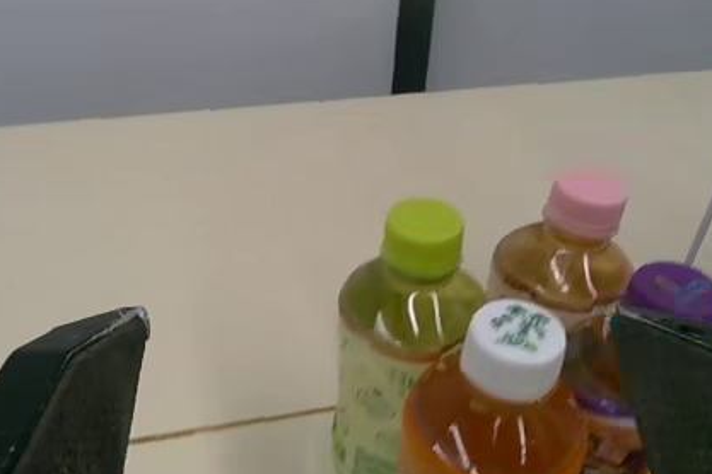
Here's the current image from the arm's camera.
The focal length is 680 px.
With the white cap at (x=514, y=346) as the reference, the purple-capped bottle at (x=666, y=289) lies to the right in the picture.
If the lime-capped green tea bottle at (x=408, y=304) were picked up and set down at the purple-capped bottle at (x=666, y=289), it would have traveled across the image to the right.
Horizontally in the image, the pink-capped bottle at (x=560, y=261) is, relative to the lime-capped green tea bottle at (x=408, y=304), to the right.
